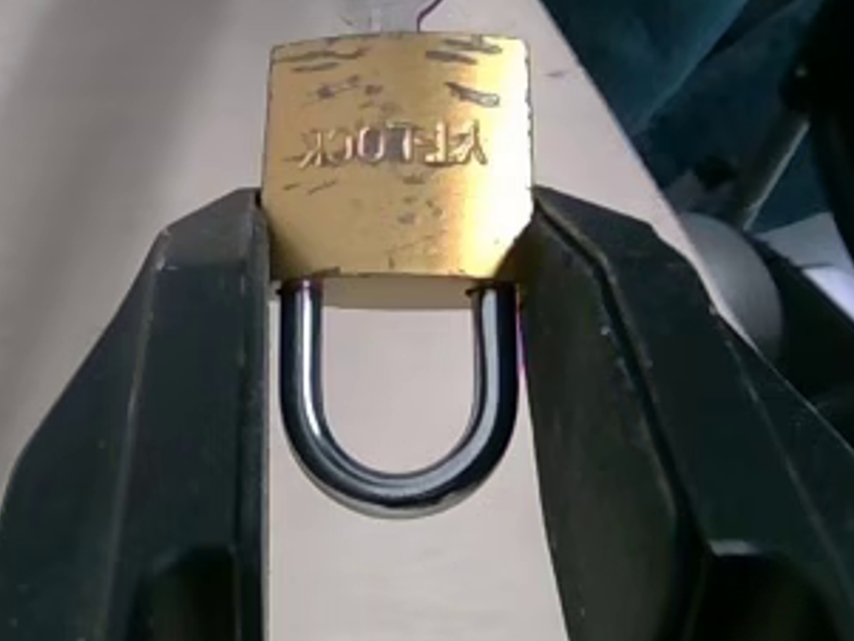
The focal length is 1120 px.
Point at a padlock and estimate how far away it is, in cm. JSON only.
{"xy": [398, 140], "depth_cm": 9.1}
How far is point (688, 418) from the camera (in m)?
0.07
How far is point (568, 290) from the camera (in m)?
0.08
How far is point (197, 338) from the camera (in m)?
0.08
